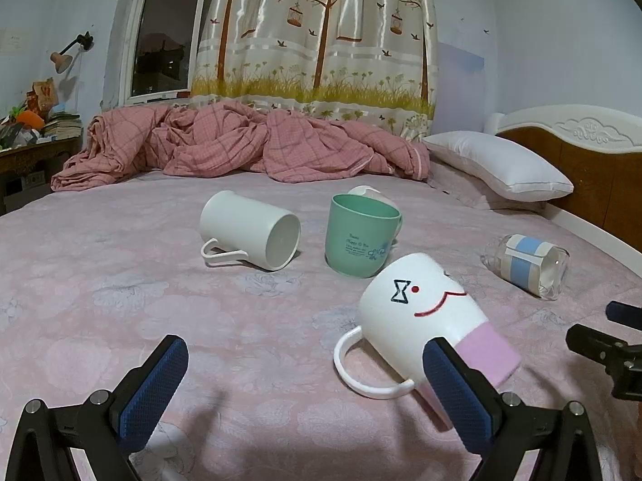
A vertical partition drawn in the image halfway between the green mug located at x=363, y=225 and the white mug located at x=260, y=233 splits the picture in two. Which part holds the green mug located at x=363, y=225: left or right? Right
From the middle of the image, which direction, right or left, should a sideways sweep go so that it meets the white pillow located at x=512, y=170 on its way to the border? Right
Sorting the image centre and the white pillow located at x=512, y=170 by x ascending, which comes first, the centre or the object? The centre
